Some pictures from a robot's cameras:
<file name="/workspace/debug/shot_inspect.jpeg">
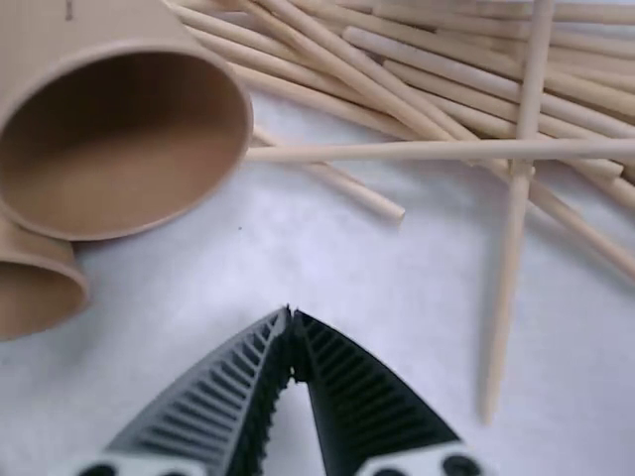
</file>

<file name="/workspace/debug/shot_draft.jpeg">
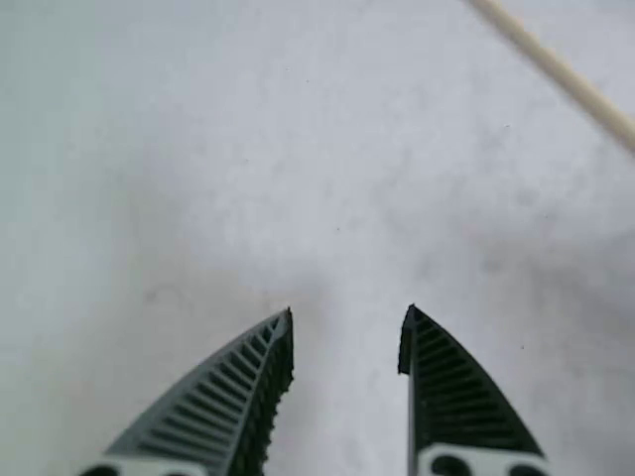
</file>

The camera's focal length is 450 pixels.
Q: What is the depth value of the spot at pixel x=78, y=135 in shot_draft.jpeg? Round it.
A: From the lens, the spot at pixel x=78, y=135 in shot_draft.jpeg is about 22 cm away.
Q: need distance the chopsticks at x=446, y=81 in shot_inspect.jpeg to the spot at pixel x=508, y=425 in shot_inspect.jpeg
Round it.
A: The distance from the chopsticks at x=446, y=81 in shot_inspect.jpeg to the spot at pixel x=508, y=425 in shot_inspect.jpeg is 11 cm.
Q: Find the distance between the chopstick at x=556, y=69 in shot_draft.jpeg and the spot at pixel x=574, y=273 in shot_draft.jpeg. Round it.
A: A straight line from the chopstick at x=556, y=69 in shot_draft.jpeg to the spot at pixel x=574, y=273 in shot_draft.jpeg would be 9 cm long.
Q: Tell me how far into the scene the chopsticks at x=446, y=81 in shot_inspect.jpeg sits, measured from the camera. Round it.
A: The chopsticks at x=446, y=81 in shot_inspect.jpeg appears at a camera distance of 15 cm.
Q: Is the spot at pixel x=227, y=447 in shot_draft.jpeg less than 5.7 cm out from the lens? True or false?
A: false
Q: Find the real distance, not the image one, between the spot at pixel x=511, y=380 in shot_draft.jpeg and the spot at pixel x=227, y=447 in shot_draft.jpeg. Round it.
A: Measured point to point, the spot at pixel x=511, y=380 in shot_draft.jpeg and the spot at pixel x=227, y=447 in shot_draft.jpeg are 11 cm apart.
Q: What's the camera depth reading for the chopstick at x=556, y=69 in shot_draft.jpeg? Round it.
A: Relative to the camera, the chopstick at x=556, y=69 in shot_draft.jpeg sits at a depth of 19 cm.
